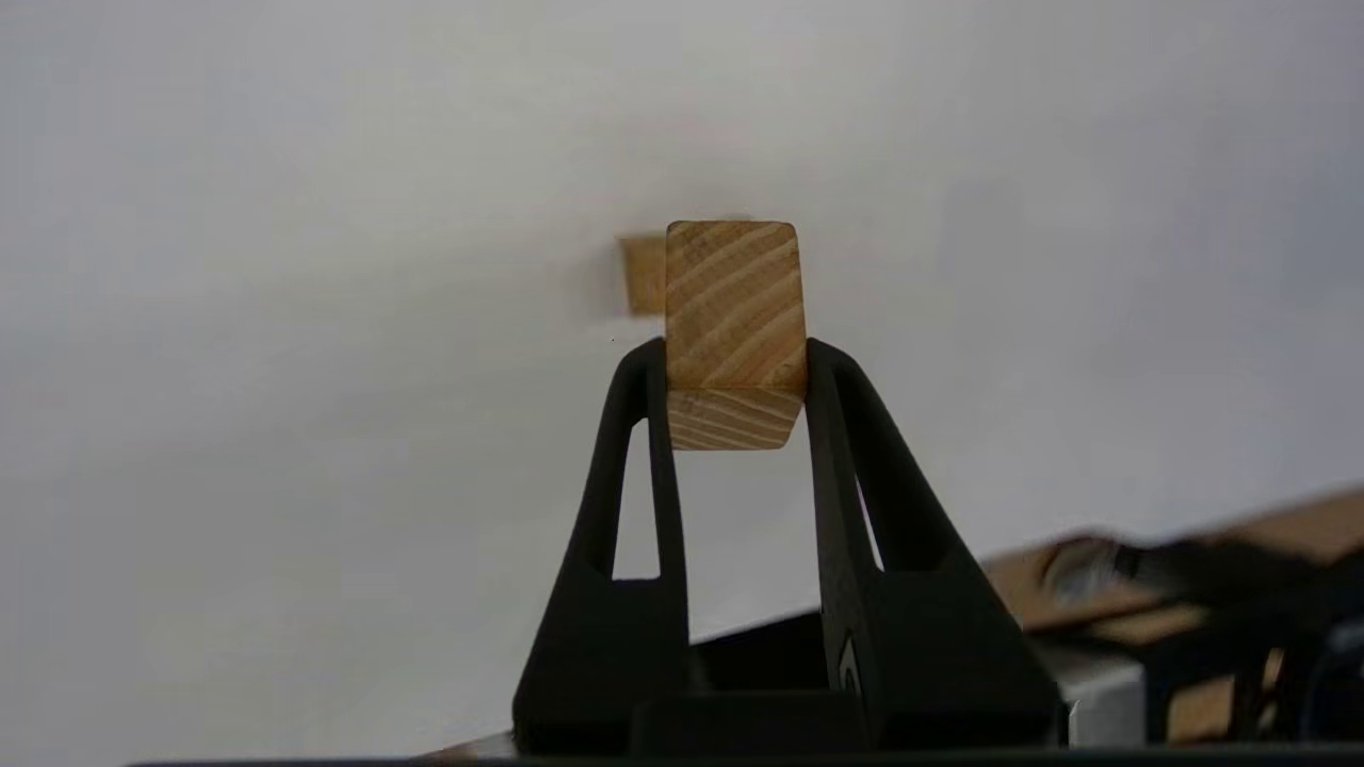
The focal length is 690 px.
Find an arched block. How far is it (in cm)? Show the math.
Pixel: (643, 276)
Edges: (640, 236), (651, 317)
Apparent size = sqrt((651 - 640)**2 + (317 - 236)**2) = 82 px
True size ~ 3.7 cm
Distance = focal length * true size / apparent size = 690 * 3.7 / 82 = 31.1 cm
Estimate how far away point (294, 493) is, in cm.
32.7
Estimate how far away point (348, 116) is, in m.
0.283
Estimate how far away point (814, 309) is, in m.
0.343
